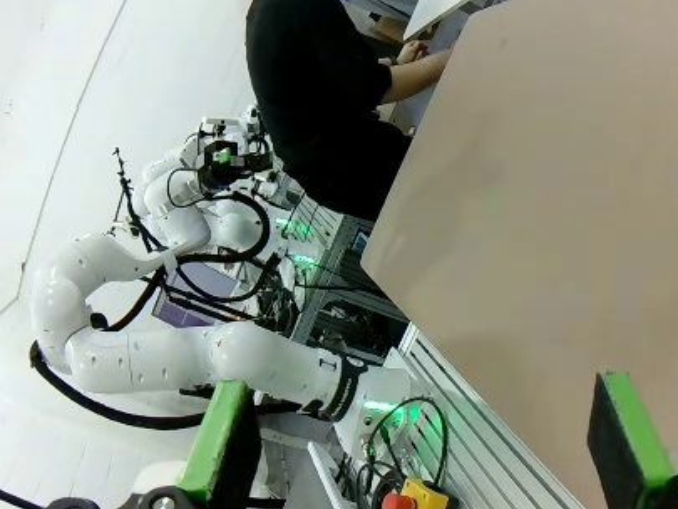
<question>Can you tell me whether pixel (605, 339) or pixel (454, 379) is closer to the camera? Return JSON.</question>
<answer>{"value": "pixel (605, 339)"}</answer>
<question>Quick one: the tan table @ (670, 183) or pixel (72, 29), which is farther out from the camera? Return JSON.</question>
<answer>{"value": "pixel (72, 29)"}</answer>
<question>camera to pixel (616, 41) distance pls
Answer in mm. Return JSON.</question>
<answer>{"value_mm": 669}</answer>
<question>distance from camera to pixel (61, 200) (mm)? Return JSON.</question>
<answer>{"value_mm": 4874}</answer>
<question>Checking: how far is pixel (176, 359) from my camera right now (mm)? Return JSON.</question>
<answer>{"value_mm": 1027}</answer>
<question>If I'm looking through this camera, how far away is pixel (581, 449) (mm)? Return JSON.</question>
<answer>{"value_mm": 505}</answer>
